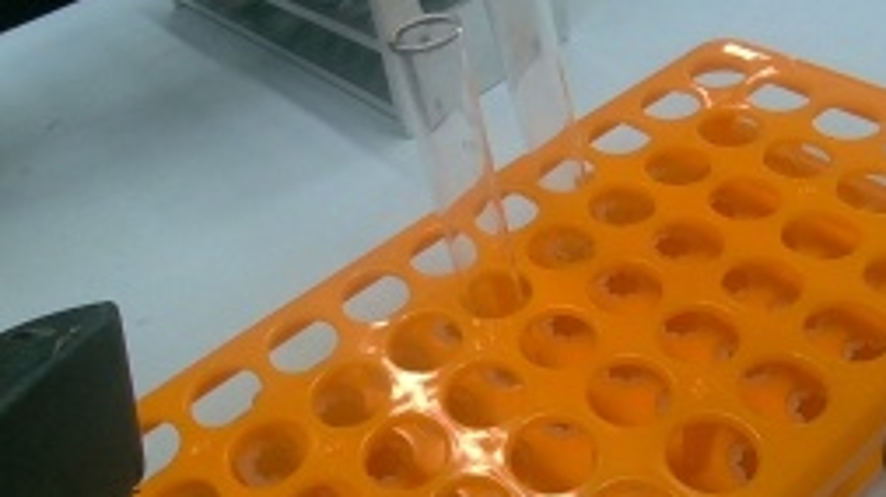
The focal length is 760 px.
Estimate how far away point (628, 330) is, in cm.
17.6
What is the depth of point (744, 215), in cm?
20.6
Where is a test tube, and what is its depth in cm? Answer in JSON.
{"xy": [439, 99], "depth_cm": 15.0}
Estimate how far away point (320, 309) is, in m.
0.198
